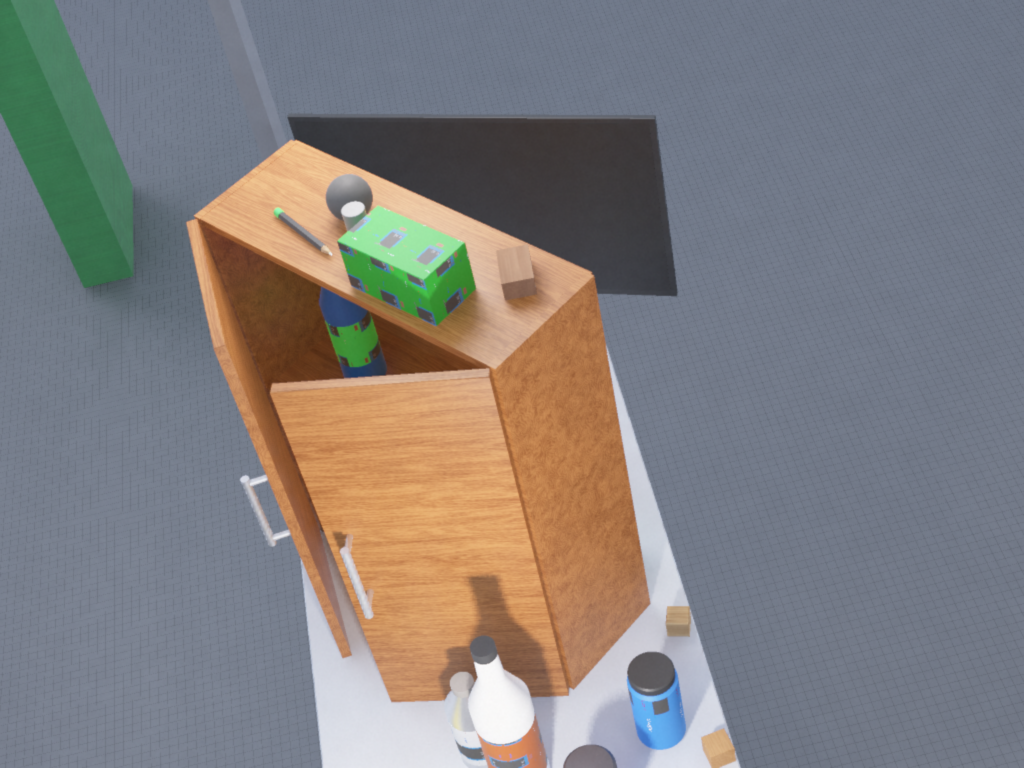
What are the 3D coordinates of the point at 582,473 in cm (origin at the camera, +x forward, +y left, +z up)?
(198.3, -8.6, -10.9)

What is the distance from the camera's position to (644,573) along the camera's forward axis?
87.33 inches

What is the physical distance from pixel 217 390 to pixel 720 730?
81.96 inches

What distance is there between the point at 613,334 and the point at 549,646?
175.1 cm

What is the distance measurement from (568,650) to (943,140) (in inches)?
93.61

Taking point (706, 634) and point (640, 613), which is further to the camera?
point (706, 634)

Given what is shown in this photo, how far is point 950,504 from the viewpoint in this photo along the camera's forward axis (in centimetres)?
328.7

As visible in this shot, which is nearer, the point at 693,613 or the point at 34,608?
the point at 693,613

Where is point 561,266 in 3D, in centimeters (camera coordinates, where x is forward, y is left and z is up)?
(184.9, -5.6, 13.3)

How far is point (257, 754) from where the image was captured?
3145mm

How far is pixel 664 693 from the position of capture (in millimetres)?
2021

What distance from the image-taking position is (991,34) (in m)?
4.335

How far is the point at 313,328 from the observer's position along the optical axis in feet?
7.423

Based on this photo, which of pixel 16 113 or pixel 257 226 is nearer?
pixel 257 226

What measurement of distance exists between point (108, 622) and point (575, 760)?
67.97 inches

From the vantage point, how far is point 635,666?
203.6 cm

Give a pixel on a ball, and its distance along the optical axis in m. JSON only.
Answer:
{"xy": [348, 193], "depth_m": 1.926}

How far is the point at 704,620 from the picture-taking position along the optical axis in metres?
3.191
